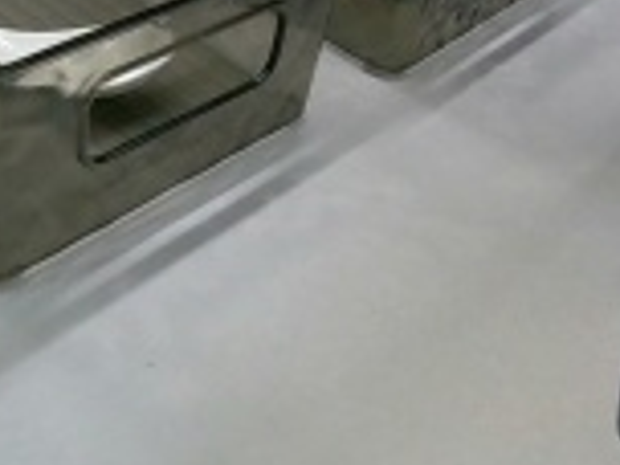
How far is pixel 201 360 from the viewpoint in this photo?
25.0 cm

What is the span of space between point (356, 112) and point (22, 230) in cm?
15.4

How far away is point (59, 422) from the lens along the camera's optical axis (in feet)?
0.74

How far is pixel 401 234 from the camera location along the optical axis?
30.7 cm

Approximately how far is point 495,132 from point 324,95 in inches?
2.74

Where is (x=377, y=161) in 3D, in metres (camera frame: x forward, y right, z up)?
(0.333, 0.024, 0.026)

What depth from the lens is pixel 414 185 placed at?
32.7 cm

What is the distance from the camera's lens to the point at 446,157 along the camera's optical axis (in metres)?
0.34

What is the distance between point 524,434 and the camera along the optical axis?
255mm

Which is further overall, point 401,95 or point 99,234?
point 401,95

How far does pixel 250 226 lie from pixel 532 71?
17.4 centimetres

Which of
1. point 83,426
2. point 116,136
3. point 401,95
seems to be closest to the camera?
point 83,426

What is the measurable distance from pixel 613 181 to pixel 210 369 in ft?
0.62

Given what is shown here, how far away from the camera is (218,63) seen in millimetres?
352

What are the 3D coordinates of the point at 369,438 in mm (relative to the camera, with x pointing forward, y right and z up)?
(243, 15, -56)

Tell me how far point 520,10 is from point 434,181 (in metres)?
0.15

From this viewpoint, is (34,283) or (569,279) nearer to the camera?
(34,283)

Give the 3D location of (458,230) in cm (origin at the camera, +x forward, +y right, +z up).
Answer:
(31.4, 5.1, 0.1)

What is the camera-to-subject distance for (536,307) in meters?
0.29

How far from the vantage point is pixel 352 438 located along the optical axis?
24.2cm

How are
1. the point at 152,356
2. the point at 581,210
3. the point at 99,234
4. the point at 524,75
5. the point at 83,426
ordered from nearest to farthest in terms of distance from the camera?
the point at 83,426 → the point at 152,356 → the point at 99,234 → the point at 581,210 → the point at 524,75

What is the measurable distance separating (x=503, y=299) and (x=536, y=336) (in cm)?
1.6

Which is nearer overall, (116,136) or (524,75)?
(116,136)
